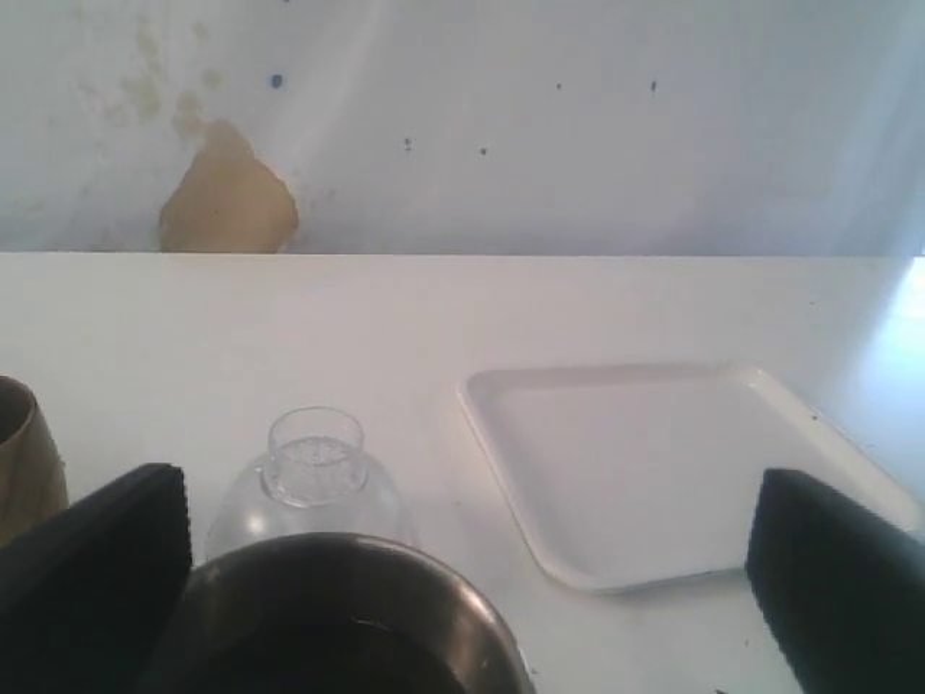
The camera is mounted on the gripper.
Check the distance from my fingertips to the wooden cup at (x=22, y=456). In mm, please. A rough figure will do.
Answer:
About 227 millimeters
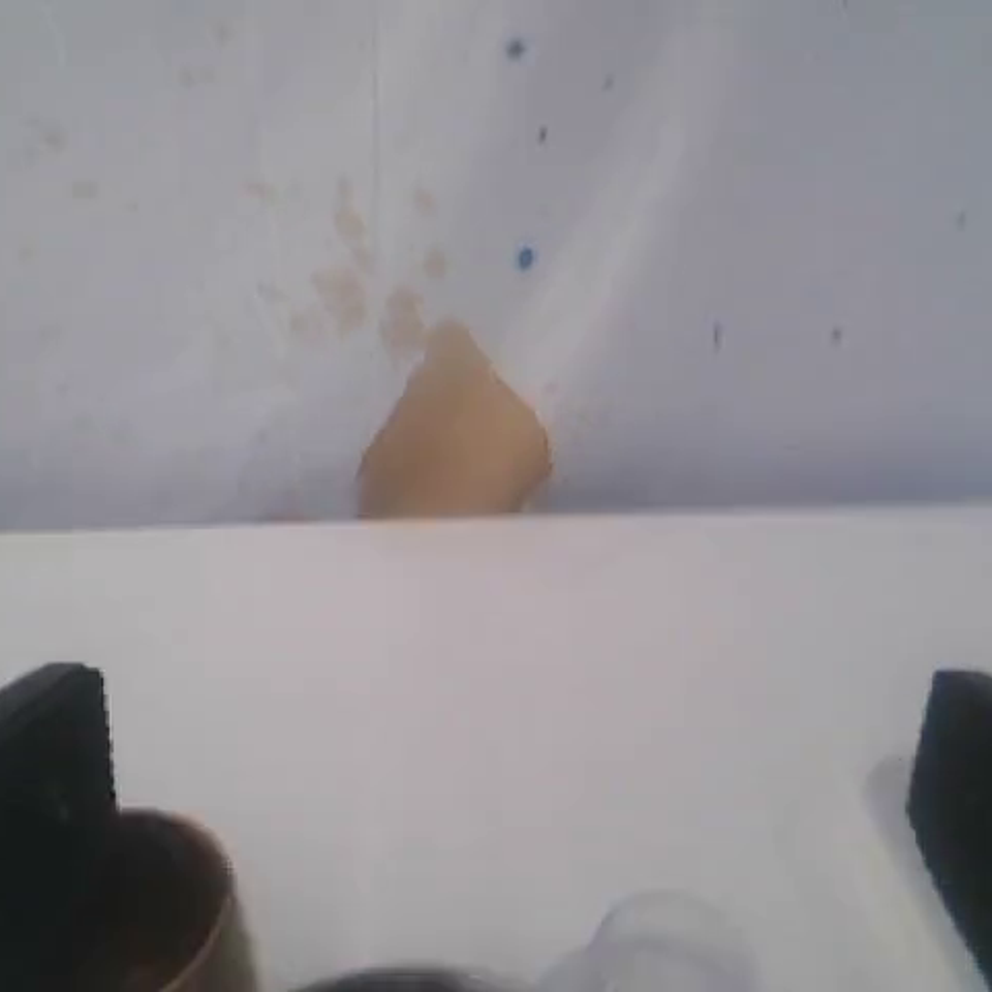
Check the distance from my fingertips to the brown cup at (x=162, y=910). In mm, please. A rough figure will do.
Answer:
About 192 millimeters
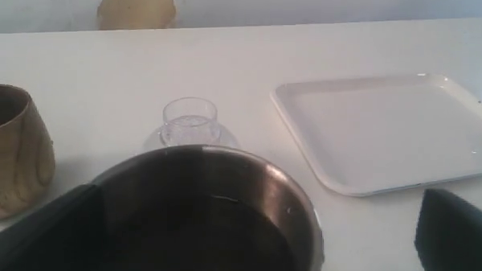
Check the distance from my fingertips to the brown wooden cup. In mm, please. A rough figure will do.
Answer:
About 213 millimeters
